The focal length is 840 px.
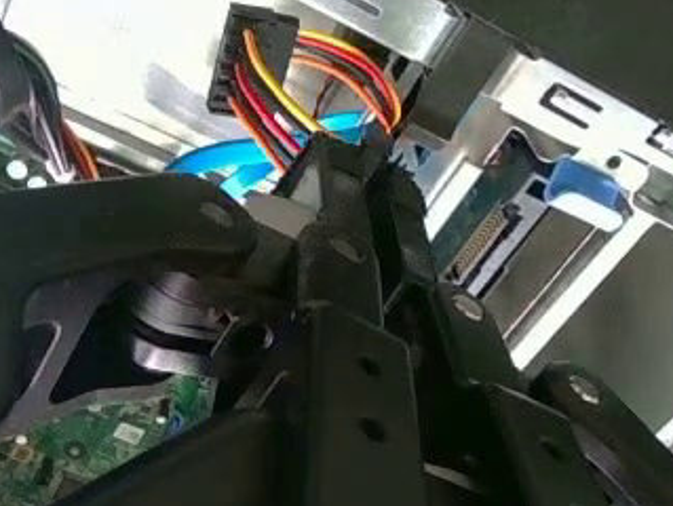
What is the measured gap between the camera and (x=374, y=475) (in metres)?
0.077

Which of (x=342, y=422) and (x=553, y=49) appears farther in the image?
(x=553, y=49)

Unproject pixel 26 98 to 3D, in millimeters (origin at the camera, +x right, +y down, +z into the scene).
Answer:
(-81, -41, 215)

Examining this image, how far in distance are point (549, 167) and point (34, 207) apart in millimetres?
124

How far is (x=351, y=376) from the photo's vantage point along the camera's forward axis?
3.49 inches

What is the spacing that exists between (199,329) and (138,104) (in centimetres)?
24.6

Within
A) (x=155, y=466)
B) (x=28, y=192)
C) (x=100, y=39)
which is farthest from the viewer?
(x=100, y=39)

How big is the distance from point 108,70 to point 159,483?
27.9 centimetres

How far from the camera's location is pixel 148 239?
0.328 feet

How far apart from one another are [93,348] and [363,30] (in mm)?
78

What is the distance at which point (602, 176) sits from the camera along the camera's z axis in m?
0.181

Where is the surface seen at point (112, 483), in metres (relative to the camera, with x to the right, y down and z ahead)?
(-0.019, 0.020, 0.072)

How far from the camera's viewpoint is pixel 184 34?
1.050ft

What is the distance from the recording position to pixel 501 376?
0.116 meters

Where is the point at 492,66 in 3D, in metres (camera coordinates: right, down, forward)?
(0.028, -0.034, 0.155)

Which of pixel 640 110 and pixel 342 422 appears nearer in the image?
pixel 342 422

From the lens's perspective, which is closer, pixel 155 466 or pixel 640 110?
pixel 155 466

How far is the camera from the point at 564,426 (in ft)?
0.332

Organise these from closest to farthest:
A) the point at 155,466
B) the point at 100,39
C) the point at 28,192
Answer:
the point at 155,466
the point at 28,192
the point at 100,39

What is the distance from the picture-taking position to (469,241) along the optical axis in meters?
0.199

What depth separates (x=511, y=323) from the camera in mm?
210

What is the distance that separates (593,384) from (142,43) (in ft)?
0.812
